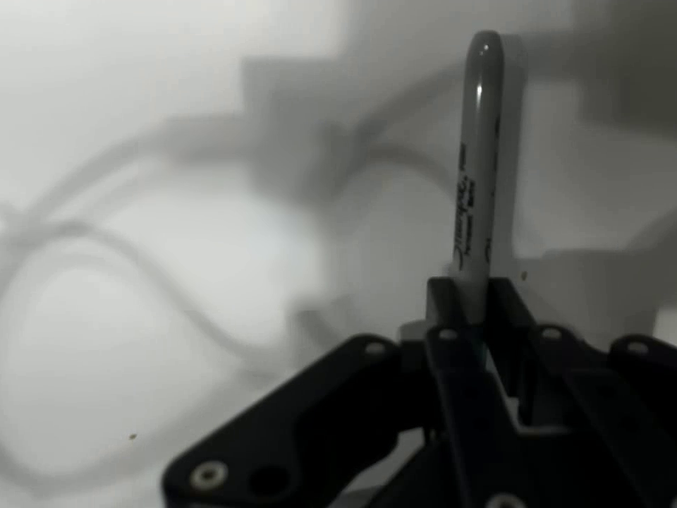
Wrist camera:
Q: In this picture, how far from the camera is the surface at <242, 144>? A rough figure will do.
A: In this image, the depth of the surface at <242, 144> is roughly 17 centimeters.
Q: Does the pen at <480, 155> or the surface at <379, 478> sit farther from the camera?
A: When the pen at <480, 155> and the surface at <379, 478> are compared by camera distance, the farther is the surface at <379, 478>.
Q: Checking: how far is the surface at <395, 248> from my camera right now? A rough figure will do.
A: In camera coordinates, the surface at <395, 248> has a depth of 19 centimeters.
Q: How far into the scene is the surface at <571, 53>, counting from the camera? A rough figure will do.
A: From the lens, the surface at <571, 53> is about 16 centimeters away.
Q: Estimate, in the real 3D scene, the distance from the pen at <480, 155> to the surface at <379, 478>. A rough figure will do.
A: Going straight from the pen at <480, 155> to the surface at <379, 478> covers 14 centimeters.
